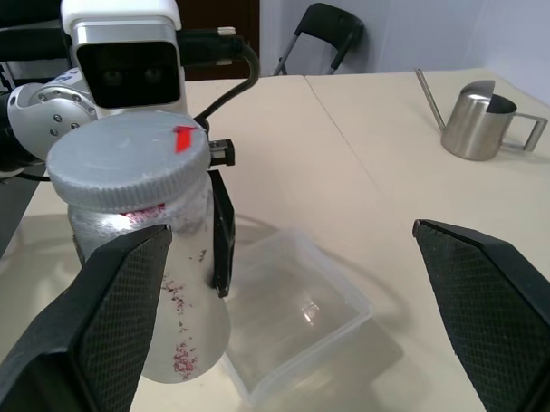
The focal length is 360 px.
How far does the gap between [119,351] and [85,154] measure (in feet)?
0.235

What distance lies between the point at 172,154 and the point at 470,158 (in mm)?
489

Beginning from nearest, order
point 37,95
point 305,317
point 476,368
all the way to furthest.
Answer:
point 476,368 → point 37,95 → point 305,317

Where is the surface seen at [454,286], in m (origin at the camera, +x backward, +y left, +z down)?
(-0.084, -0.042, 0.019)

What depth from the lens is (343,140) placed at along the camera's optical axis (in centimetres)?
52.2

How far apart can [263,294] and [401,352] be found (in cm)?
12.0

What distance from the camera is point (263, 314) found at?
0.977 ft

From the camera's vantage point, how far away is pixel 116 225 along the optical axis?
11.0 centimetres

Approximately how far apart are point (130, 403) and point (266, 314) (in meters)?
0.233

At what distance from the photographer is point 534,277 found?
0.067 meters

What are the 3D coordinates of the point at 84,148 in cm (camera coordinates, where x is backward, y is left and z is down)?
(-11.6, 6.3, -1.9)

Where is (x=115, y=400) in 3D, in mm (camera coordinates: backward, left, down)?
(-66, 30, 36)

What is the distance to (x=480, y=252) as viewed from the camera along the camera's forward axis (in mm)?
75

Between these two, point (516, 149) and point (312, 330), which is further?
point (516, 149)

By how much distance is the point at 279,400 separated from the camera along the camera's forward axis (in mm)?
249

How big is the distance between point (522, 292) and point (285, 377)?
0.742 ft

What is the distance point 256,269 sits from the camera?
1.087ft

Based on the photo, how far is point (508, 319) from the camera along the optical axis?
0.066 metres

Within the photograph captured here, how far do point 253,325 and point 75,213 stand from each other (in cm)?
20.7

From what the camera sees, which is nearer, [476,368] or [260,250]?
[476,368]

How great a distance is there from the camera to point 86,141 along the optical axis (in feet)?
0.393

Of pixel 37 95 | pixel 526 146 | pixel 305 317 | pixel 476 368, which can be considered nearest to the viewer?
pixel 476 368

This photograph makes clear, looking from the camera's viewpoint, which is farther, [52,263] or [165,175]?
[52,263]
